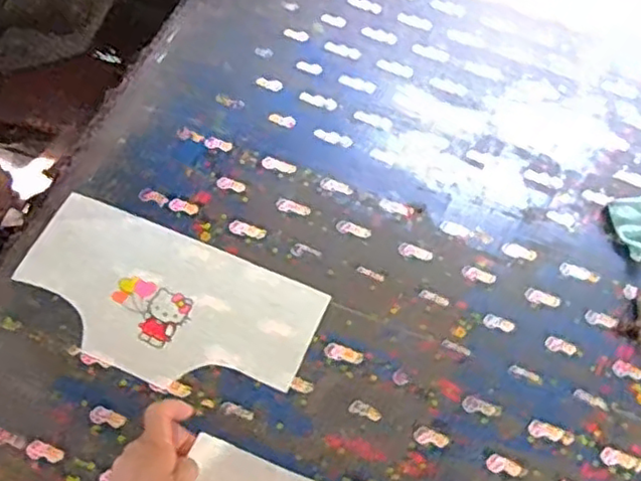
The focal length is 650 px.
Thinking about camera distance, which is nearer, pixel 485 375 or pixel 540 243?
pixel 485 375

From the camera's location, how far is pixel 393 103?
2.892 ft

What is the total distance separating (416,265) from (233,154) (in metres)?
0.260

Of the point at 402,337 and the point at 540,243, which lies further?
the point at 540,243

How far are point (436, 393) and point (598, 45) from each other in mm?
607

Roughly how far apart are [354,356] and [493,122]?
39.0 centimetres

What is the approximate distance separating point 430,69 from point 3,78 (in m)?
1.535

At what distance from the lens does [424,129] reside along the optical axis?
2.829ft

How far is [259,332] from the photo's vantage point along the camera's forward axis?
689 millimetres

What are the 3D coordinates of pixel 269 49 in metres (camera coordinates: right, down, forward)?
(-0.071, -0.257, 0.903)

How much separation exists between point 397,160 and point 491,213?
5.24 inches

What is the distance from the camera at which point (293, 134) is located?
2.739 feet

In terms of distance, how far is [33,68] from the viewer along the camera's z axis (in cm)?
202.6

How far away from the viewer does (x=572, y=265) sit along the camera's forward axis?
77.1cm

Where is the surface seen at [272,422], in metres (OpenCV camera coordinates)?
(-0.049, 0.184, 0.646)

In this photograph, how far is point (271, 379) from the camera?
2.182ft

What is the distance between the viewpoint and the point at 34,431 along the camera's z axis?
61.5 cm

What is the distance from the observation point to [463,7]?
0.989 meters

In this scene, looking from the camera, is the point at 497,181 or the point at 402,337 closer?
the point at 402,337

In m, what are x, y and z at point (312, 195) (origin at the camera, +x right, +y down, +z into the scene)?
(-0.010, -0.052, 0.790)

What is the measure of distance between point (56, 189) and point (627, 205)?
2.232 ft
